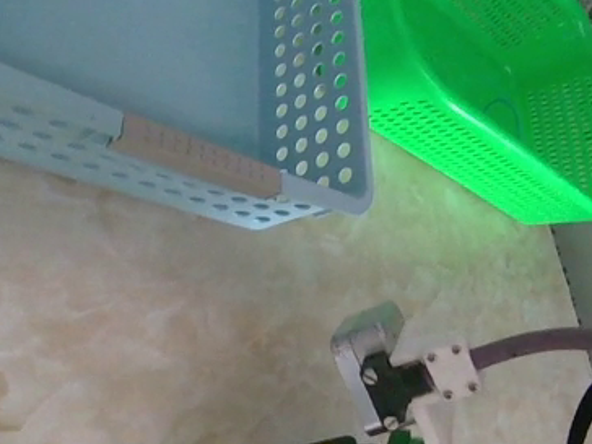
| the pale label strip @ (197,150) observed depth | 10 inches |
| the spot at pixel (259,145) distance to camera | 16 inches |
| the spot at pixel (65,38) depth (from camera) | 13 inches |
| distance from the pale label strip @ (197,150) to the spot at pixel (59,132) | 2 inches |
| the spot at pixel (43,295) depth estimate | 11 inches |
| the spot at pixel (285,339)/the spot at pixel (59,132) closer to camera | the spot at pixel (59,132) |
| the spot at pixel (124,386) distance to camera | 12 inches |
| Euclidean the spot at pixel (43,295)–the spot at pixel (124,386) | 2 inches |
